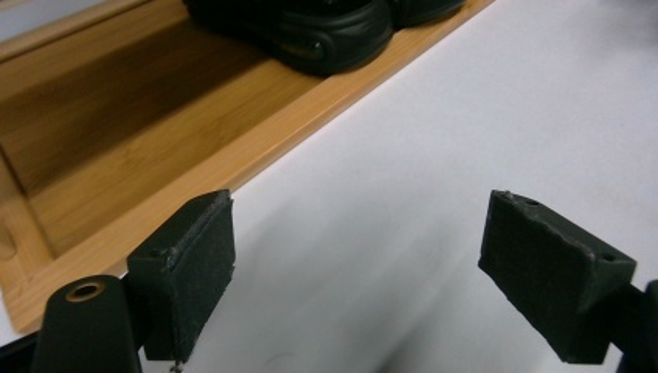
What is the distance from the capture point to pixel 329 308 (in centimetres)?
13.4

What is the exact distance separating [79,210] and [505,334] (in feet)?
0.64

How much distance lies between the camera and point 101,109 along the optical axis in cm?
20.2

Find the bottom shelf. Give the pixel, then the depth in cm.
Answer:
[155, 156], 17.8 cm

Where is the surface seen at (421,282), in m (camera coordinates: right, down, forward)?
(0.039, 0.040, 0.139)

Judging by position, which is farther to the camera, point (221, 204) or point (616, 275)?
point (221, 204)

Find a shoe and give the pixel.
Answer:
(311,30)

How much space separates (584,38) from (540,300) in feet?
0.79

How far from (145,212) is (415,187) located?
5.05 inches

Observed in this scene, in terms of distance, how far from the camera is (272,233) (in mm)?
154

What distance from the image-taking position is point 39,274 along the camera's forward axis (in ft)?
0.45

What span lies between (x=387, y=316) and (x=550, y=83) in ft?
0.58

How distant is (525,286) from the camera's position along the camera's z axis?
0.259 ft

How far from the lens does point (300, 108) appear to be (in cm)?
19.0

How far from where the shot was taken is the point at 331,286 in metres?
0.14

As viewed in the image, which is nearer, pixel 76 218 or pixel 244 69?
pixel 76 218

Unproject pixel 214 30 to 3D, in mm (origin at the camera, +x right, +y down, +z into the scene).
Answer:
(-82, -113, 244)

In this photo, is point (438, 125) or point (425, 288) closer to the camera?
point (425, 288)

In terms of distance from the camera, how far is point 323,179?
0.17 metres
